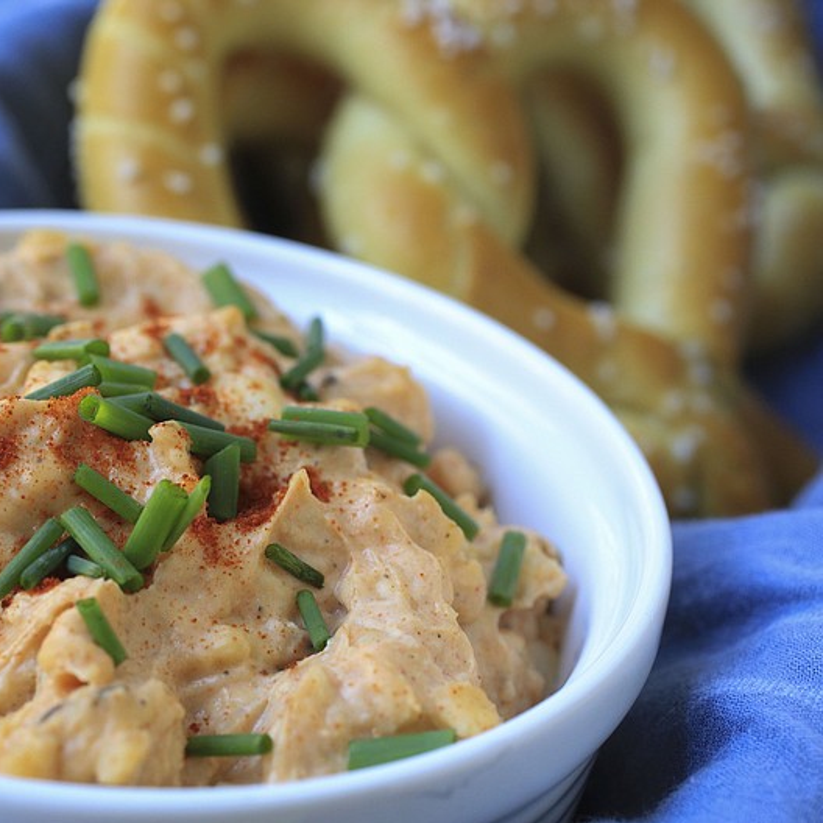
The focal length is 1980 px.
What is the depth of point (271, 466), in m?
0.21
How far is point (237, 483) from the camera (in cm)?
20.8
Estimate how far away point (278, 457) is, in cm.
21.4
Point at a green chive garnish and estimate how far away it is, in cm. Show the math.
Position in the image: (166, 410)
Edge pixels: (116, 398), (225, 427)
Size in the image = sqrt((225 - 116)**2 + (427 - 398)**2) = 113 px
True size ~ 1.2 cm
Distance from the camera = focal length * true size / size in the image = 1980 * 1.2 / 113 = 21.0 cm
